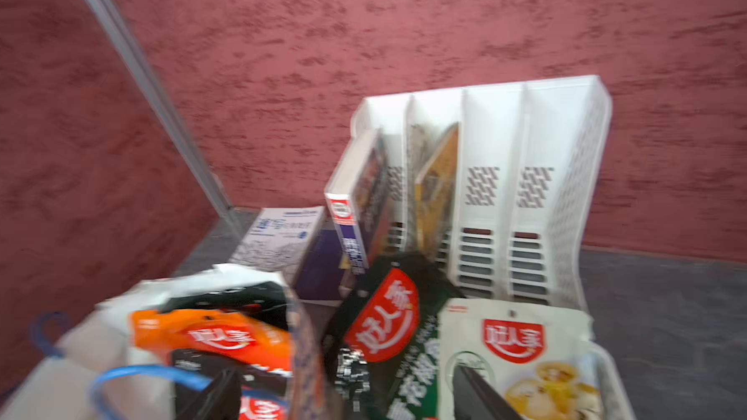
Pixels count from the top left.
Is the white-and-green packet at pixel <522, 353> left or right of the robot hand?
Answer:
right
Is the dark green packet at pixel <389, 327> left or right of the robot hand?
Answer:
right
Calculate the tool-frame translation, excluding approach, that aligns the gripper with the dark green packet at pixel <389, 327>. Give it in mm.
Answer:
right: 50 millimeters; down: 144 millimeters
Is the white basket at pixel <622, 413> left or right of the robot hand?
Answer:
right
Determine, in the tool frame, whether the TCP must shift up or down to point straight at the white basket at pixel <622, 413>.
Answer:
down
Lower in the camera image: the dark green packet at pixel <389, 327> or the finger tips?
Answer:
the finger tips
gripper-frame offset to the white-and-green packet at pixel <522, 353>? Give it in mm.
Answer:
right: 199 millimeters; down: 171 millimeters; forward: 159 millimeters
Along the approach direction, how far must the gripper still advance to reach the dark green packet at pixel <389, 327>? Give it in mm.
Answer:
168 millimeters
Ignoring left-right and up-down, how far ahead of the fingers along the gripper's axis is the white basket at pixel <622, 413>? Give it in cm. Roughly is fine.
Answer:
12 centimeters
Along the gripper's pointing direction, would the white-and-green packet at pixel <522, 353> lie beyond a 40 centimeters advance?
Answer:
no
